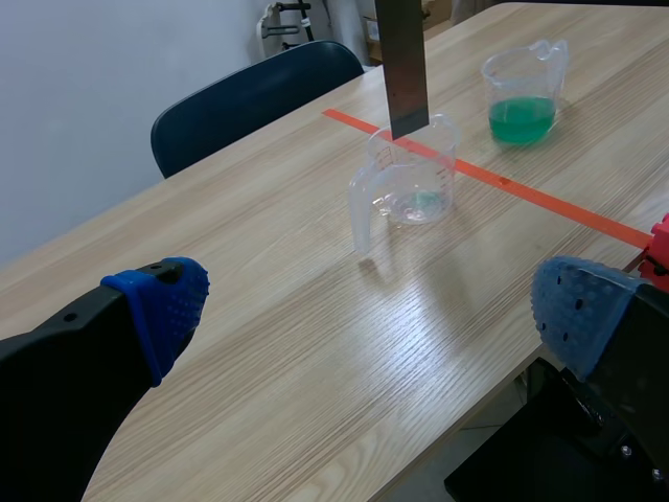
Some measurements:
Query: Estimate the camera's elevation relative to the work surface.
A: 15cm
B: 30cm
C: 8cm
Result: B
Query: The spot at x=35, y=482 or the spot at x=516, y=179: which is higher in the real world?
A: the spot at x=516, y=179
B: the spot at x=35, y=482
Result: B
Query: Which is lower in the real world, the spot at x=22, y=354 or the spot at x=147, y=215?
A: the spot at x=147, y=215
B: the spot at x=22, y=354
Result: A
